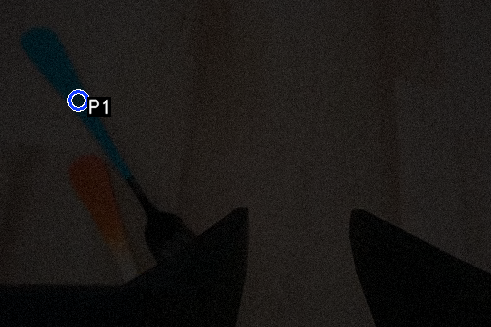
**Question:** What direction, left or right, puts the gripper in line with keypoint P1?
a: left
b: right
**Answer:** a

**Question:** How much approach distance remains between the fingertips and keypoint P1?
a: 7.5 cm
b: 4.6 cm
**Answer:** a

